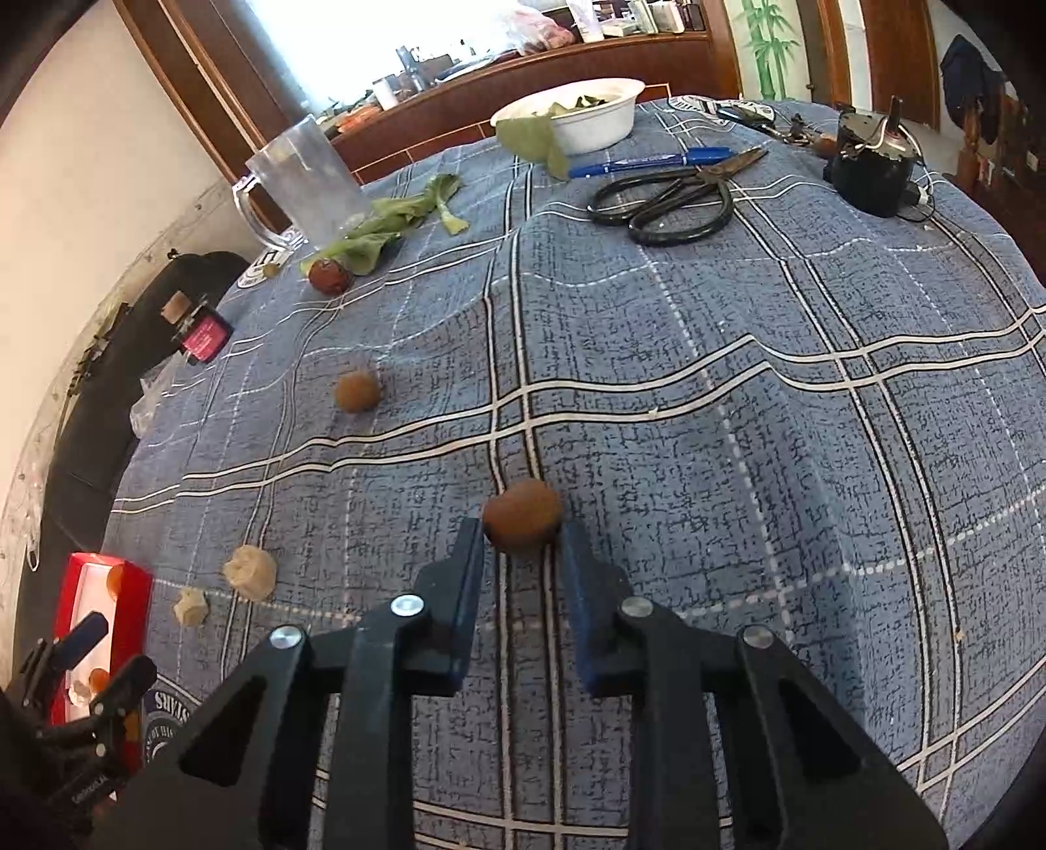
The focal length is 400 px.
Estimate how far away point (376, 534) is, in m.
0.152
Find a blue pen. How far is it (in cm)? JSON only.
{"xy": [695, 154], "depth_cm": 22.9}
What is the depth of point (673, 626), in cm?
6.8
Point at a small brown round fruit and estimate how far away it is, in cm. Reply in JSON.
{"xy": [521, 520], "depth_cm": 11.7}
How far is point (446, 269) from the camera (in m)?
0.248
